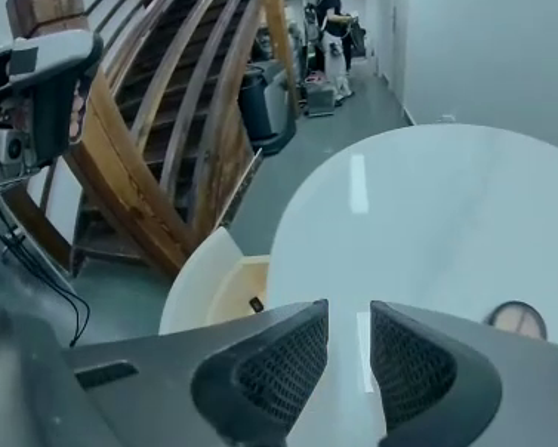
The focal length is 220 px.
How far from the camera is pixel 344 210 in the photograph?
0.246 meters

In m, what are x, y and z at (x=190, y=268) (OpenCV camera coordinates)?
(-0.131, 0.066, 0.340)

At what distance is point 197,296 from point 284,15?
239.3 cm

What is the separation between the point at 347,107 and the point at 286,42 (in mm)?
1017

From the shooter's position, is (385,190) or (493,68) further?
(493,68)

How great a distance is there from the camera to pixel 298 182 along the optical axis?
1.573m

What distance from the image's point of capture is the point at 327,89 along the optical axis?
2.019 metres

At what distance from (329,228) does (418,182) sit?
0.133m

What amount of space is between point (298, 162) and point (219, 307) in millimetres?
1522

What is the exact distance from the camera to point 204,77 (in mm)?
977

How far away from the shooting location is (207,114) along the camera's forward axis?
1254 millimetres

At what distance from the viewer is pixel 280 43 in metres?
1.780

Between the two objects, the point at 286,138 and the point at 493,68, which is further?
the point at 286,138

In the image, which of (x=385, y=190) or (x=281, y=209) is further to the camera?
(x=281, y=209)

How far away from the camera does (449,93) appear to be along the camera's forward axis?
83.6 centimetres

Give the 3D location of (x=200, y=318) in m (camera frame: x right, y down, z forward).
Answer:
(-0.125, 0.145, 0.348)

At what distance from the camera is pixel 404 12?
1.337 metres

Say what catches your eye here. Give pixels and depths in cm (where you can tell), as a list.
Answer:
- round case (518, 321)
- drawer (230, 283): 39.8 cm
